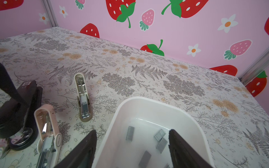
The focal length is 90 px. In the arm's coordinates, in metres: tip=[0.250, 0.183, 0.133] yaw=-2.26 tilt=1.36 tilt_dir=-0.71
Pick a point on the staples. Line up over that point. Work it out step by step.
Staples: pixel (129, 135)
Spot straight below the gripper: (124, 166)
Error right in the picture ≈ 0.010 m
Error up in the picture ≈ 0.051 m
Picture right, in the arm's axes = (cos(yaw), sin(yaw)) = (cos(-2.26), sin(-2.26)) = (-0.636, -0.772)
Picture up, in the arm's axes = (-sin(yaw), cos(yaw)) = (0.772, -0.636)
Move = error right × picture right + error up × picture up = 0.010 × (-0.636, -0.772) + 0.051 × (0.772, -0.636) = (0.033, -0.040) m
Goal = tip + move = (0.250, 0.183) + (0.033, -0.040) = (0.283, 0.143) m
Distance to move = √(0.033² + (-0.040)²) = 0.052 m
Lined up to begin with (within 0.02 m)? 0.052 ≥ 0.02, so no
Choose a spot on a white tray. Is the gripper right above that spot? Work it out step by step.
White tray: pixel (145, 104)
Spot straight below the gripper: (124, 166)
Error right in the picture ≈ 0.039 m
Error up in the picture ≈ 0.091 m
Picture right, in the arm's axes = (cos(yaw), sin(yaw)) = (cos(-2.26), sin(-2.26)) = (-0.636, -0.772)
Picture up, in the arm's axes = (-sin(yaw), cos(yaw)) = (0.772, -0.636)
Move = error right × picture right + error up × picture up = 0.039 × (-0.636, -0.772) + 0.091 × (0.772, -0.636) = (0.045, -0.088) m
Goal = tip + move = (0.250, 0.183) + (0.045, -0.088) = (0.295, 0.095) m
Distance to move = √(0.045² + (-0.088)²) = 0.099 m
Lined up (within 0.02 m)? 0.099 ≥ 0.02, so no
